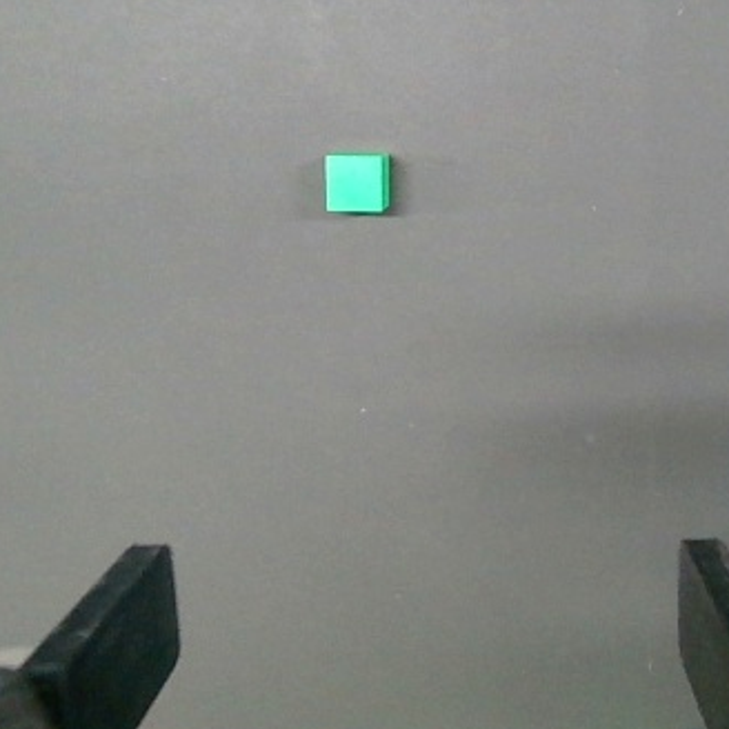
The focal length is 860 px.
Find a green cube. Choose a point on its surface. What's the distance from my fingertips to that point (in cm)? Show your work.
Where the fingertips would meet: at (430, 599), depth ~ 16.4 cm
Green cube: at (356, 176), depth ~ 55.9 cm
Forward = object depth - fingertip depth = 55.9 - 16.4 = 39.5 cm
Right of the fingertips ~ -7.3 cm
Down from the fingertips ~ -12.5 cm
Distance = sqrt(forward**2 + right**2 + down**2) = sqrt(39.5**2 + (-7.3)**2 + (-12.5)**2) = 42.1 cm
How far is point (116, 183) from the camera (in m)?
0.580
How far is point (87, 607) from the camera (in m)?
0.127
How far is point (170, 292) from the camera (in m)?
0.593
